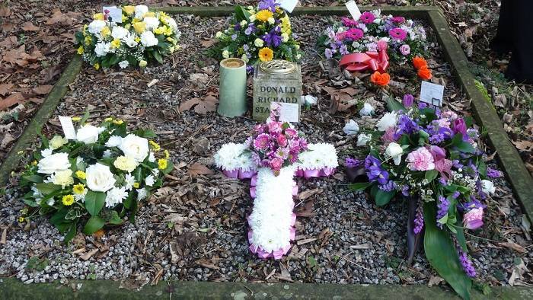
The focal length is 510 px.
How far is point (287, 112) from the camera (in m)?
3.266
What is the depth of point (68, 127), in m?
2.797
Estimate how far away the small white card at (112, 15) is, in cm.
420.3
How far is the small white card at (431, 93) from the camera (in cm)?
298.2
